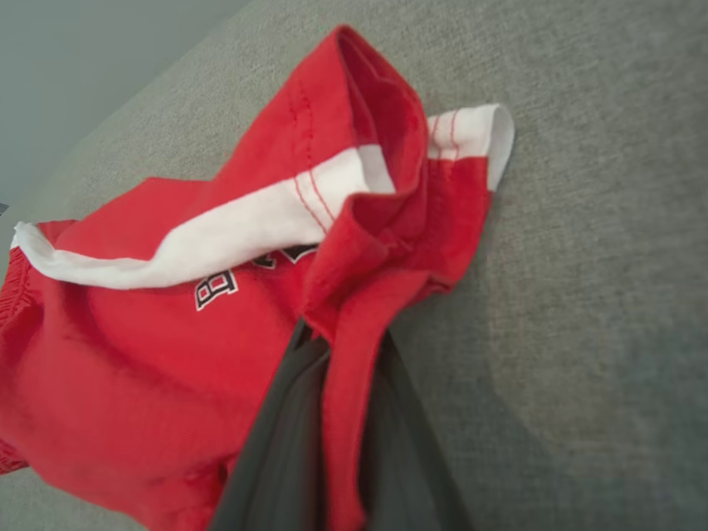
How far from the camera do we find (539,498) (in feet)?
0.284

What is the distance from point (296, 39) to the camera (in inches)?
6.26

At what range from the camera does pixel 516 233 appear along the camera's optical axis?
98mm

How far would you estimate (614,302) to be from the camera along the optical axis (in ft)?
0.284

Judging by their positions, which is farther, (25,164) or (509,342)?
(25,164)

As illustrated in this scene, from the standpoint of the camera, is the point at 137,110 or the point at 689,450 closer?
the point at 689,450

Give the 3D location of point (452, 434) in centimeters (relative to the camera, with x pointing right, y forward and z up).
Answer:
(2.4, 9.7, -4.2)

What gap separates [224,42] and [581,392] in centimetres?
21.7

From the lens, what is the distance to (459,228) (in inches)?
3.86

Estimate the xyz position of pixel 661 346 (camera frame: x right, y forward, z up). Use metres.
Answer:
(0.063, 0.081, -0.017)

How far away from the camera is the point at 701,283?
0.264 feet

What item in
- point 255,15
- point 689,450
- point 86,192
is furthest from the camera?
point 86,192

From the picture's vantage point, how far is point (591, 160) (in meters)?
0.094

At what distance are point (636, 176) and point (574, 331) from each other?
1.49 inches

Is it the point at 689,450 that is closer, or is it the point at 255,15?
the point at 689,450

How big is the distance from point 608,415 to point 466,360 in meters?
0.030

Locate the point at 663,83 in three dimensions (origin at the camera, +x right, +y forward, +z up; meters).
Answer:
(0.072, 0.090, 0.042)

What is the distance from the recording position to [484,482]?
92 millimetres

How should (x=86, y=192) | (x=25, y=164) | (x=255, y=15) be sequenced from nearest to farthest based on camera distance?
(x=255, y=15)
(x=86, y=192)
(x=25, y=164)

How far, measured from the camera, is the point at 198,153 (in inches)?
7.14

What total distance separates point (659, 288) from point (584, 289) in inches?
0.54

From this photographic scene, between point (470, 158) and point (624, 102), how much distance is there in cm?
3.7

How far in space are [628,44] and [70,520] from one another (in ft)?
0.936
